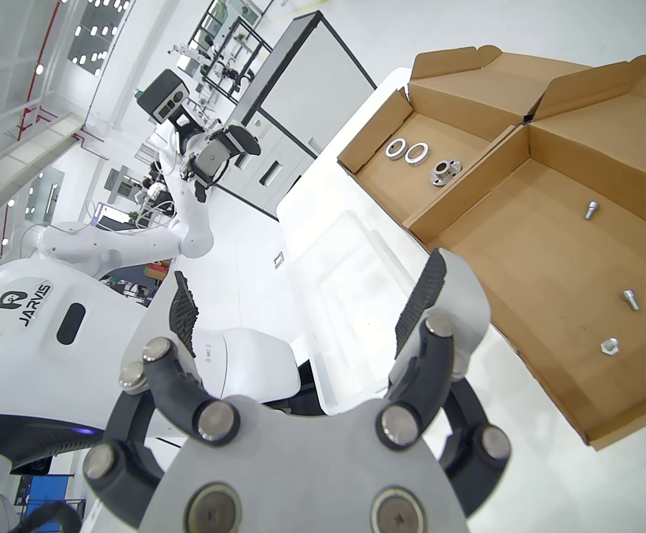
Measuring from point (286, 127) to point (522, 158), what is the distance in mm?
881

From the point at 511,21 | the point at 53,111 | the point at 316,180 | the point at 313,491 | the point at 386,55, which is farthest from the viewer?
the point at 53,111

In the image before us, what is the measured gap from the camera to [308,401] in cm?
54.3

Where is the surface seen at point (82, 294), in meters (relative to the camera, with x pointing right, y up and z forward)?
(-0.357, -0.055, 0.376)

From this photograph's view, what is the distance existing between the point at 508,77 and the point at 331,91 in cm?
67.2

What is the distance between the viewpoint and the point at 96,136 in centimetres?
503.7

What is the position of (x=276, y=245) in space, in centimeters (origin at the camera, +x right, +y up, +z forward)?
(-30.7, 12.7, 231.8)

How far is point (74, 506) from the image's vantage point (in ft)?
9.061

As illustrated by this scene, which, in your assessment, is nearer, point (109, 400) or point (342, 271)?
point (109, 400)

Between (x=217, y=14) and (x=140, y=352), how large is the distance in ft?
20.315

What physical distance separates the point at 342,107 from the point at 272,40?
416.8 centimetres

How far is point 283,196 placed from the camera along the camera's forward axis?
124.9 cm

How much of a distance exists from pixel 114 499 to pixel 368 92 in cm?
123.8

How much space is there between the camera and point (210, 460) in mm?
49

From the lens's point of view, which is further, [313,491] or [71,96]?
[71,96]

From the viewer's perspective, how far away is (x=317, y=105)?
0.974 m

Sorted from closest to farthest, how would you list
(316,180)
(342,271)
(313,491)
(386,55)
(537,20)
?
(313,491) → (342,271) → (316,180) → (537,20) → (386,55)

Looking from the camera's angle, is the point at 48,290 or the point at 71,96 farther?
the point at 71,96

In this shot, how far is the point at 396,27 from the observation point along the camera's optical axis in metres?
2.103

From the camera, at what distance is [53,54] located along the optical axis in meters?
3.995

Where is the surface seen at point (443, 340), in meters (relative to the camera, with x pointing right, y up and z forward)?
(0.040, -0.024, 0.069)

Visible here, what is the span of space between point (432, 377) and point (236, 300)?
2.684 meters

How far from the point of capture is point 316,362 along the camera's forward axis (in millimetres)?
398
